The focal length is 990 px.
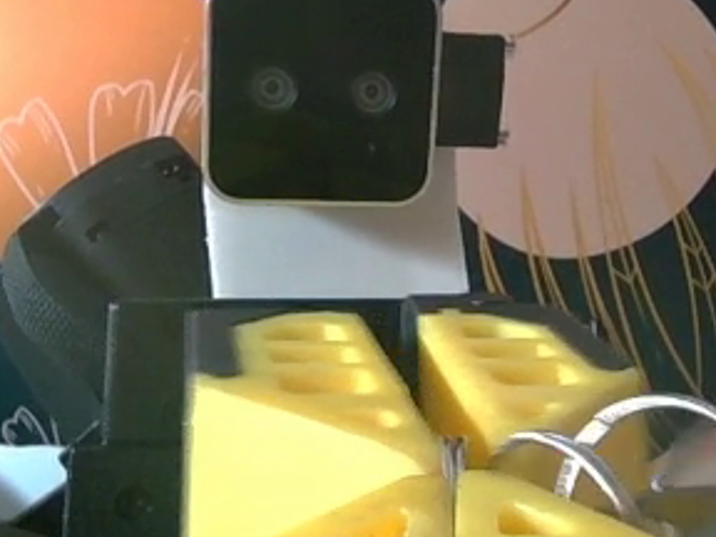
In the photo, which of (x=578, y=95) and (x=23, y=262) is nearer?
(x=23, y=262)

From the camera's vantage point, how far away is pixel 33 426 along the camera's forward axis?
29.05 inches

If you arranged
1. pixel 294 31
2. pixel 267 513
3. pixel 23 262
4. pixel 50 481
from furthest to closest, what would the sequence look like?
pixel 50 481 → pixel 23 262 → pixel 294 31 → pixel 267 513

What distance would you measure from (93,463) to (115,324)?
0.02m

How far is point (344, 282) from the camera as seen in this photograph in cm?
19.0

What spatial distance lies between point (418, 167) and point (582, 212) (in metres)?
0.59

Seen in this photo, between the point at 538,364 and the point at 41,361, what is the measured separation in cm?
17.6

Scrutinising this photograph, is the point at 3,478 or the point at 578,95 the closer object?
the point at 3,478

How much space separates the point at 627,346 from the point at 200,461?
689mm

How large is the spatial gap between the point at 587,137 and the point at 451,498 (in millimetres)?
701

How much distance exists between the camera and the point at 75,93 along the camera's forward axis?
72.4cm

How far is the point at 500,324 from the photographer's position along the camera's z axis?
0.16m

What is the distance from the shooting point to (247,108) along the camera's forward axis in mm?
182

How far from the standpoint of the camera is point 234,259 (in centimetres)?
18.8

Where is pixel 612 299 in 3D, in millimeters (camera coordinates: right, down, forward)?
(200, 24, 763)

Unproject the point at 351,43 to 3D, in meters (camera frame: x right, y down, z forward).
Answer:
(-0.001, -0.042, 0.181)

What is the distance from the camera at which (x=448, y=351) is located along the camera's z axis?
14.5cm

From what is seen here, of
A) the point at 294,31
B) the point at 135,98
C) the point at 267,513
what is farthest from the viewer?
the point at 135,98

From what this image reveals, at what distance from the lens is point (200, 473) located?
119mm

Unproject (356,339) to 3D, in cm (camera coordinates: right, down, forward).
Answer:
(0.0, 1.0, 14.8)

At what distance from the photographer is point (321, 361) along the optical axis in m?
0.14

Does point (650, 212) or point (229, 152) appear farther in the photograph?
point (650, 212)

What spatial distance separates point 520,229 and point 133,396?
0.61 m
